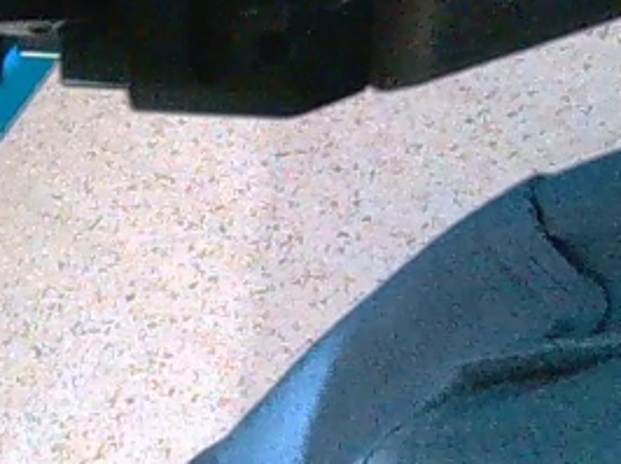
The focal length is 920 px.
What is the distance between the camera and pixel (45, 124)?
=> Pixel (45, 124) appears at a camera distance of 20.0 inches.
closer to camera: pixel (325, 138) or pixel (222, 3)?
=> When pixel (325, 138) and pixel (222, 3) are compared by distance to the camera, the closer is pixel (222, 3).
Which one is closer up, pixel (335, 227) or pixel (26, 206)?
=> Checking pixel (335, 227) against pixel (26, 206), the one with less depth is pixel (335, 227).
distance from pixel (538, 413) to pixel (26, 206)?
=> Pixel (26, 206) lies at a distance from pixel (538, 413) of about 16.3 inches.
